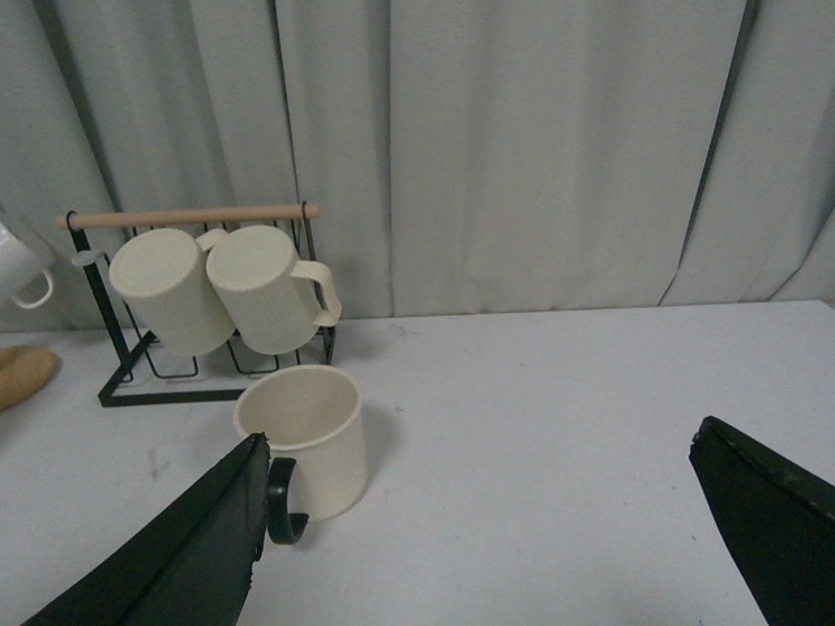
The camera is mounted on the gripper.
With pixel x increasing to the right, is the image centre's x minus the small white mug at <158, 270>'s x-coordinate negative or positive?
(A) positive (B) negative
(A) positive
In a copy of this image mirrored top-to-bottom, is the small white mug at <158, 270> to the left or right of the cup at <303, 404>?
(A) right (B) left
(B) left
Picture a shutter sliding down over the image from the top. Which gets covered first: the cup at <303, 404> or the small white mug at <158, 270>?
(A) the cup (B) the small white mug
(B) the small white mug
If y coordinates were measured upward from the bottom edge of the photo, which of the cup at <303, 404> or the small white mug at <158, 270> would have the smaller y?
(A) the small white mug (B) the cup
(B) the cup
